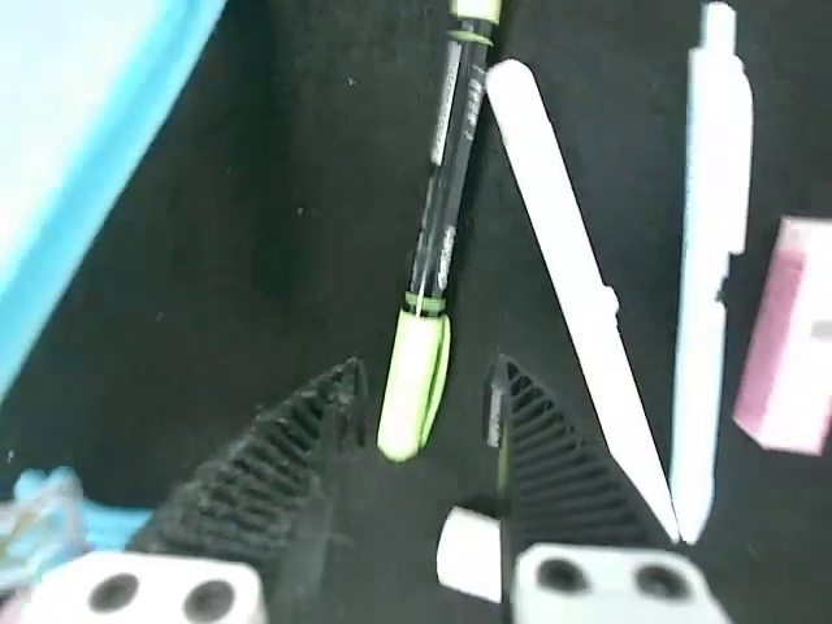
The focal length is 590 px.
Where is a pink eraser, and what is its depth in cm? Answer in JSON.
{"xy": [784, 402], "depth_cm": 15.8}
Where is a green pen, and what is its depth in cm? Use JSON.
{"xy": [423, 330], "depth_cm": 16.5}
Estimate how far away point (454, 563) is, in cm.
18.4
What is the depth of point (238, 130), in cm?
16.2
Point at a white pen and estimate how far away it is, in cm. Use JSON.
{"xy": [720, 116], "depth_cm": 15.7}
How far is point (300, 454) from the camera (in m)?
0.113
